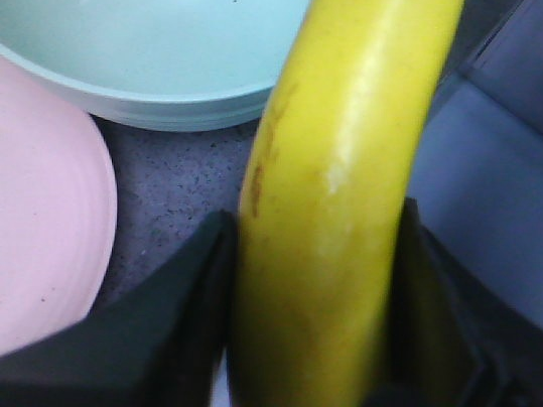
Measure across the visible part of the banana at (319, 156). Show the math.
Real span ≈ 3.6 cm
Edge pixels: (255, 141), (409, 177)
Span in the image = √((409 − 255)² + (177 − 141)²) = 158 px
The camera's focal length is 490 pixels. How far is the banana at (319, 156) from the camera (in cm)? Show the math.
Depth = focal length × real span ÷ span in the image = 490 × 3.6 ÷ 158 = 11.2 cm
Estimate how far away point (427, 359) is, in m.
0.09
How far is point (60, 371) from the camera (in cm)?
6.2
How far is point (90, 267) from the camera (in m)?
0.22
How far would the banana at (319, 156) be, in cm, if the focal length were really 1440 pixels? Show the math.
Depth = focal length × real span ÷ span in the image = 1440 × 3.6 ÷ 158 = 32.8 cm
